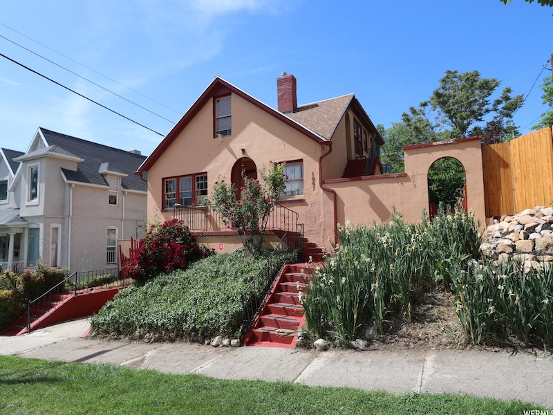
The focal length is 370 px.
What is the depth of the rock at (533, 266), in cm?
645.3
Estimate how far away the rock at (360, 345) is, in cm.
617.2
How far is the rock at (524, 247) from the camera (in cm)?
720.3
